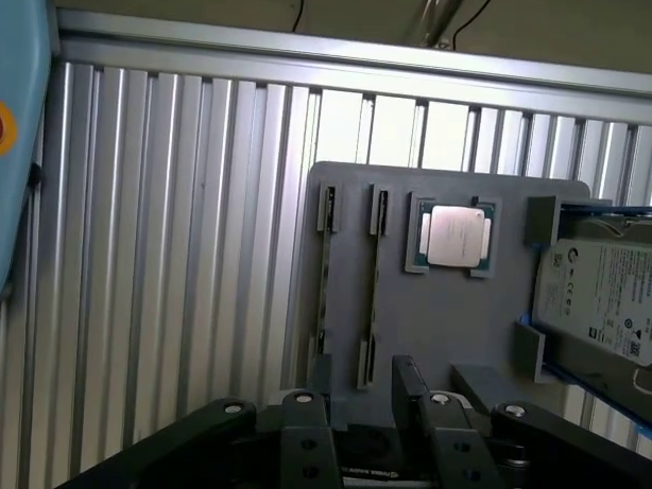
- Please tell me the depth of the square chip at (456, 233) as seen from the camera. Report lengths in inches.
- about 11.5 in
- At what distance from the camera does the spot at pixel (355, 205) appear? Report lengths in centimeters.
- about 30.5 cm
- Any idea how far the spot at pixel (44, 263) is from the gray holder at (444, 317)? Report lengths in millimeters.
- about 305 mm
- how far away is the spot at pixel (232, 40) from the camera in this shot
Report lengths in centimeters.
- about 30.2 cm
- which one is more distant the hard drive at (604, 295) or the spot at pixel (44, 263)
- the spot at pixel (44, 263)
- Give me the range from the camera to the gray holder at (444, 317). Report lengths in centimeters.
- about 31.0 cm
